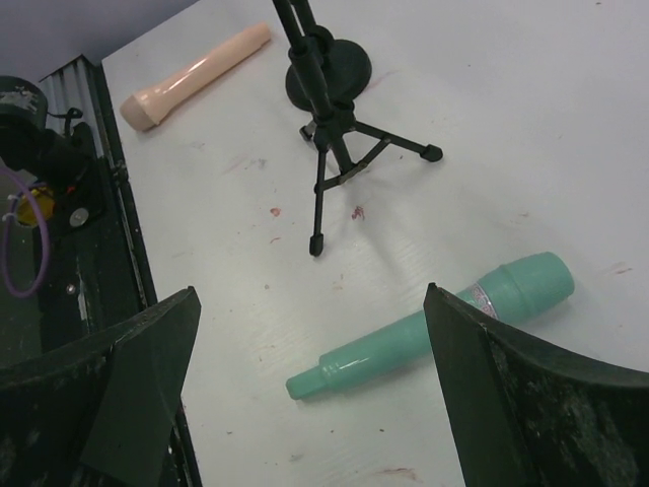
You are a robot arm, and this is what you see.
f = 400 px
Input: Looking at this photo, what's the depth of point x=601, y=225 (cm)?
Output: 33.1
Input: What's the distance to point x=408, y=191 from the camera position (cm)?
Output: 39.9
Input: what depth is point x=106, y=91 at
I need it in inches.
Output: 25.3
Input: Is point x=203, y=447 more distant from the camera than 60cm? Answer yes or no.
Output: No
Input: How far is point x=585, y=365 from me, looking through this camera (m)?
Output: 0.076
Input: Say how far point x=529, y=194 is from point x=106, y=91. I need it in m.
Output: 0.647
